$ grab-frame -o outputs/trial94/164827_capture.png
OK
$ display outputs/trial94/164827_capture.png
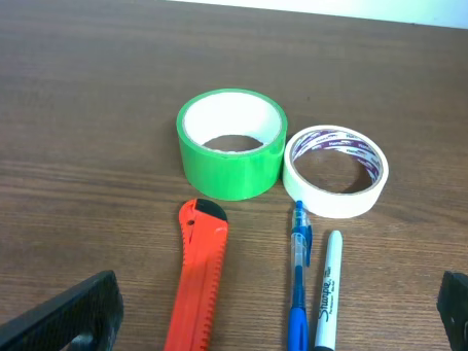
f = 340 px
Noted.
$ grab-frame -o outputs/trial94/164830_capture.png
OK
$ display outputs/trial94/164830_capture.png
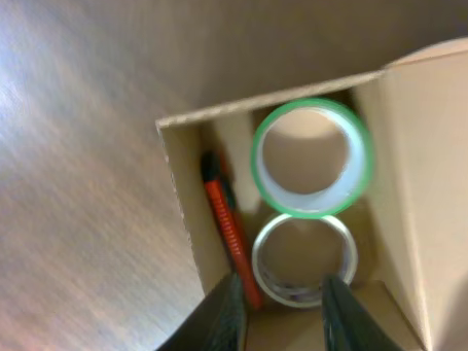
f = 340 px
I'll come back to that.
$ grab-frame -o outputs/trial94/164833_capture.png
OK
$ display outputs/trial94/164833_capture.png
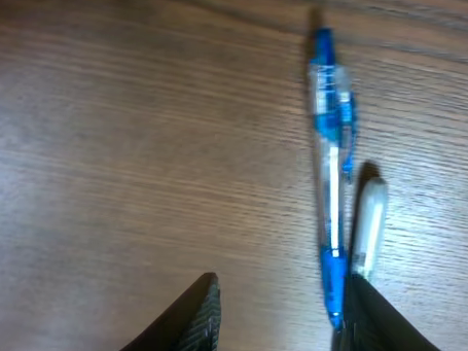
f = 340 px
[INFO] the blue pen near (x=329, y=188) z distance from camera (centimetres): 13.9
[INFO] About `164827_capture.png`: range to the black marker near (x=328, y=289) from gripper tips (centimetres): 14.0
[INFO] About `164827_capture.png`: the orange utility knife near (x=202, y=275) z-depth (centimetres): 22.1
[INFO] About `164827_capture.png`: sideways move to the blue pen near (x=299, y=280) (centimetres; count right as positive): +1.0
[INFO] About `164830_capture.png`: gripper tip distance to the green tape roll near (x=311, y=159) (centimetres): 21.3
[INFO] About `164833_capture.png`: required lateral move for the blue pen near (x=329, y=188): right
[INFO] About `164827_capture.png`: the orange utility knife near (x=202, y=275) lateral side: left
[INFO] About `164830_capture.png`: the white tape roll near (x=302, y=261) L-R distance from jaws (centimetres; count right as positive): +1.8
